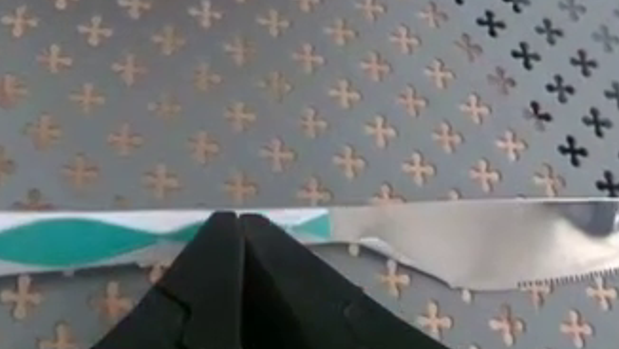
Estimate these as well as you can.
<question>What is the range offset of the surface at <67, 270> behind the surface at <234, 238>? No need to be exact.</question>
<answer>Around 1 inch</answer>
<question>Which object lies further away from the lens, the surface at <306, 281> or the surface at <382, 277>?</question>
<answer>The surface at <382, 277></answer>
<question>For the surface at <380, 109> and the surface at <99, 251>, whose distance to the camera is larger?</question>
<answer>The surface at <380, 109></answer>
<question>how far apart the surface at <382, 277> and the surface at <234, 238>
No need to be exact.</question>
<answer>Around 2 inches</answer>
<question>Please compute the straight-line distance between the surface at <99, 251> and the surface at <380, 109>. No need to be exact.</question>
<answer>Around 3 inches</answer>
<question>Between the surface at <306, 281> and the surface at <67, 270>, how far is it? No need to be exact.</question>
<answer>Around 2 inches</answer>
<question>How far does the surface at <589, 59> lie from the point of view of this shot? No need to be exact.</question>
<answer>Around 7 inches</answer>
